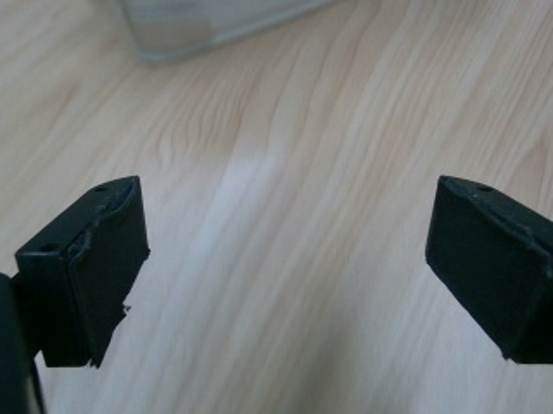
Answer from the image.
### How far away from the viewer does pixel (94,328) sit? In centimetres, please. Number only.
7.3

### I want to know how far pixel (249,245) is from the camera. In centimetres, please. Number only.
16.1

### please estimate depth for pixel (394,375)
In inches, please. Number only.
5.4

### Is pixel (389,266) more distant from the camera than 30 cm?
No

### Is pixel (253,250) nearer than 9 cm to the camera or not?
No

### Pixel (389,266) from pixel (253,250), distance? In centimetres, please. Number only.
5.7

